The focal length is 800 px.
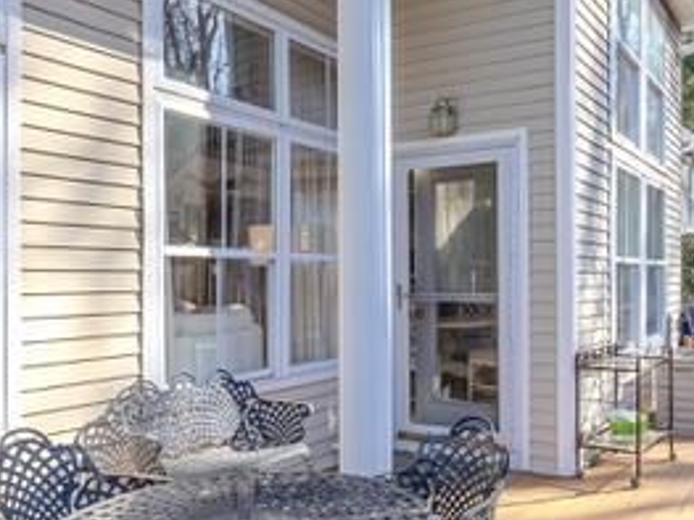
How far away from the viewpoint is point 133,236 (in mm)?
4003

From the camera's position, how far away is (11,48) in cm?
349

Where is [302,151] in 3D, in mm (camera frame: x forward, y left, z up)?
(5064, 261, 676)

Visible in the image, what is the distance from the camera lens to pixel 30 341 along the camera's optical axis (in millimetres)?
3552

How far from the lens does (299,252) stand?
5.01m

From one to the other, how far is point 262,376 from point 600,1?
3520 mm

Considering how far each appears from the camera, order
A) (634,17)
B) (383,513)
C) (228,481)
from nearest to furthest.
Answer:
1. (383,513)
2. (228,481)
3. (634,17)

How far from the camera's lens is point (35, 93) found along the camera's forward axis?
11.8 feet

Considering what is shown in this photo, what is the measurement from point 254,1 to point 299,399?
2364 mm

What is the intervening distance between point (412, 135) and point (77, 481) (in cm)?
342

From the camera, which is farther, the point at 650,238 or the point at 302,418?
the point at 650,238

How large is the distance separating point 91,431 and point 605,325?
3.57 metres

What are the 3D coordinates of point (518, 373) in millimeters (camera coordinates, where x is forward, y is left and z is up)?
(5046, -1115, -730)

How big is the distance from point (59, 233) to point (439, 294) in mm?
2630

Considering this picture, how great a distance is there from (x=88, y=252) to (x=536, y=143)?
2.75 m

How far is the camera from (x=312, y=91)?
5.20 m

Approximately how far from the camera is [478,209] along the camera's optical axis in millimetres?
5305

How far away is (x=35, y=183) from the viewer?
3.59 metres

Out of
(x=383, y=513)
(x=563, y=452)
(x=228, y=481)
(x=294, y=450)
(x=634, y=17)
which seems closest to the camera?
(x=383, y=513)

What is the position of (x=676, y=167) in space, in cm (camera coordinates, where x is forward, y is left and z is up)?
(899, -387, 108)

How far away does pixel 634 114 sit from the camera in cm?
663

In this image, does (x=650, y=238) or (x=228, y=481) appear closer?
(x=228, y=481)

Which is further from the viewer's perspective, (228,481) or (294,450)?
(294,450)
